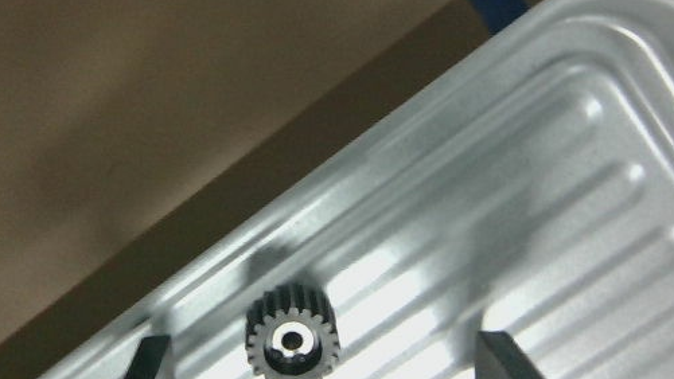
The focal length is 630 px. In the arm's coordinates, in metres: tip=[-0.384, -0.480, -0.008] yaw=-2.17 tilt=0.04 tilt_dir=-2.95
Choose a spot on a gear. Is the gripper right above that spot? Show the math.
Gear: pixel (292, 336)
Spot straight below the gripper: (321, 359)
Offset right in the image ≈ -0.008 m
Offset up in the image ≈ 0.014 m
Image right, in the arm's axes = (cos(yaw), sin(yaw)) = (cos(-2.17), sin(-2.17)) = (-0.564, -0.826)
Image up, in the arm's axes = (-sin(yaw), cos(yaw)) = (0.826, -0.564)
Move = offset right · image right + offset up · image up = -0.008 · (-0.564, -0.826) + 0.014 · (0.826, -0.564) = (0.016, -0.001) m
Goal = tip + move = (-0.384, -0.480) + (0.016, -0.001) = (-0.368, -0.481) m
Distance to move = √(0.016² + (-0.001)²) = 0.016 m
Lined up (within 0.02 m)? 0.016 < 0.02, so yes
